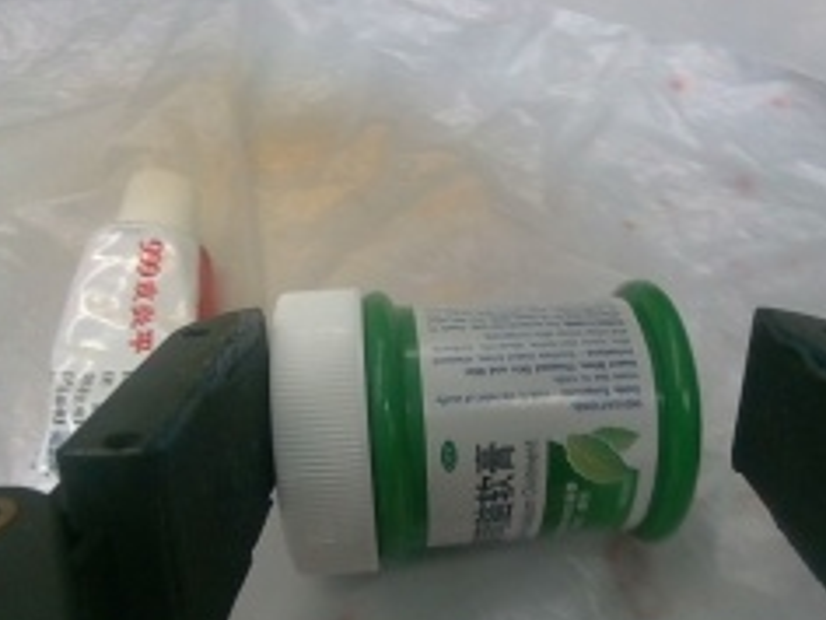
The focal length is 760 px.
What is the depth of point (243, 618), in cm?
11.2
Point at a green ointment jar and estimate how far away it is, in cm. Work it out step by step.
Position in the image: (488, 425)
Edge pixels: (276, 434), (699, 420)
Span in the image = √((699 - 276)² + (434 - 420)²) = 423 px
True span ≈ 5.2 cm
Distance = focal length · true span / span in the image = 760 · 5.2 / 423 = 9.3 cm
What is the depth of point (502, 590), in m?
0.118
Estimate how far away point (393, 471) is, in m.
0.090
